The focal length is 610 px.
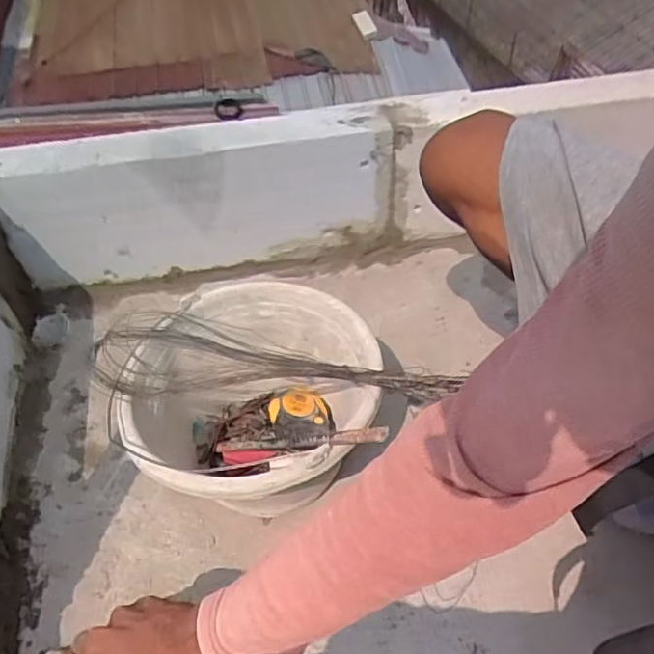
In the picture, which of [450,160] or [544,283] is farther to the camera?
[450,160]

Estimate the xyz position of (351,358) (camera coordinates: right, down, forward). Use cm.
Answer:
(2.7, 3.3, 64.7)

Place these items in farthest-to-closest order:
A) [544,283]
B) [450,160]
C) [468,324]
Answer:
[468,324] > [450,160] > [544,283]

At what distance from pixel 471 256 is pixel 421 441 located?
2.050 ft

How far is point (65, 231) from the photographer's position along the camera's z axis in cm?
82.7

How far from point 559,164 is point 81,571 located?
0.60 meters

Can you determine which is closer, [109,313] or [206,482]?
[206,482]

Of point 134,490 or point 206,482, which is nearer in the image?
point 206,482

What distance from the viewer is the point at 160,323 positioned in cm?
63.8

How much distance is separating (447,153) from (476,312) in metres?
0.35

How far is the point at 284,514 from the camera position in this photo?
640 millimetres

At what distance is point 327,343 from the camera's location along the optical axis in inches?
26.73

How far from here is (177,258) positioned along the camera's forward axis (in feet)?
2.93

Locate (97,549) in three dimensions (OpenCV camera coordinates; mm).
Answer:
(-242, 235, 647)

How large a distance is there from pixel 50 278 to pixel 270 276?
0.31m

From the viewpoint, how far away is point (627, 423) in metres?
0.28

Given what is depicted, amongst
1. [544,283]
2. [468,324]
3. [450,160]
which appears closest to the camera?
[544,283]

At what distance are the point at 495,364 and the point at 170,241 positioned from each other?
0.64 m

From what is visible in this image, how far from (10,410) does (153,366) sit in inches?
9.04

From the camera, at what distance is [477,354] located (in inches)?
31.40

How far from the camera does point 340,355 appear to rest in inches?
26.35

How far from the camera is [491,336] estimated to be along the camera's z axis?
2.666ft

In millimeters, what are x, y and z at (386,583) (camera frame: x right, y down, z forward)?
(38, 162, 379)
